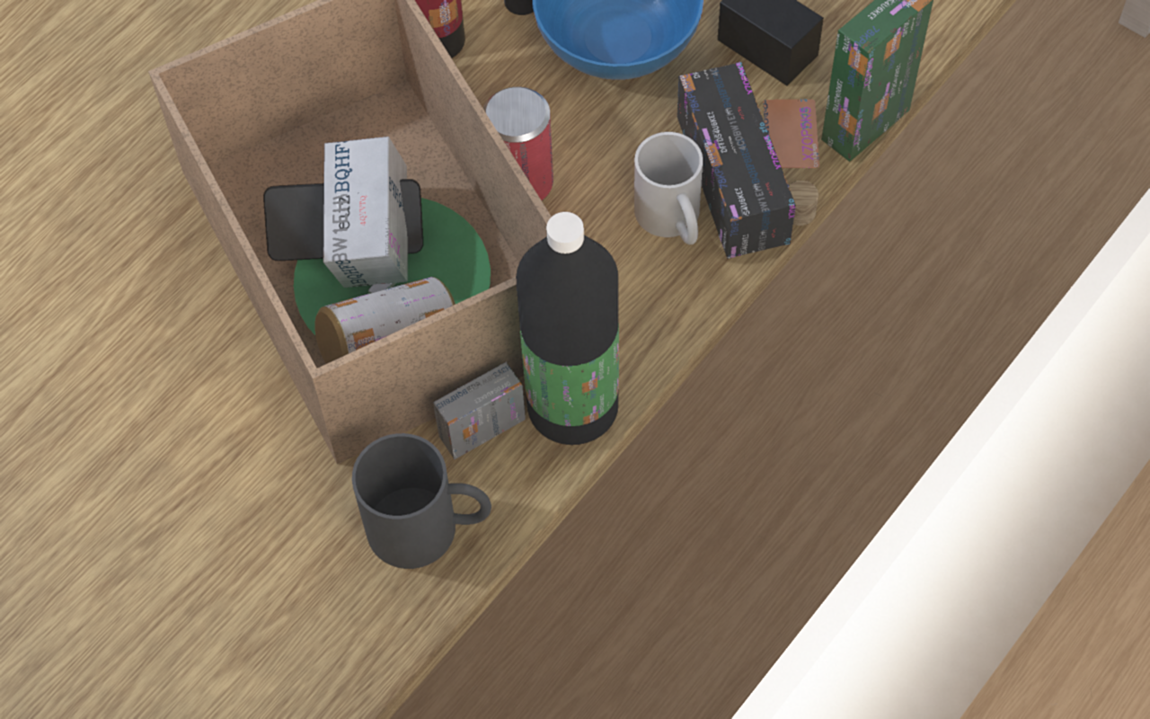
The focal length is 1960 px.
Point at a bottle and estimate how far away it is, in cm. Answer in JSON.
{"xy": [570, 332], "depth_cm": 167.4}
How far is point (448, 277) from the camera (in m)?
1.95
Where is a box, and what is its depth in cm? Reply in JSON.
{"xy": [874, 73], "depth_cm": 189.8}
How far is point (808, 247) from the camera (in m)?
3.05
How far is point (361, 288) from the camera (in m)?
1.94
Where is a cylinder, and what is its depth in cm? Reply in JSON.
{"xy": [804, 201], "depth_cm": 194.8}
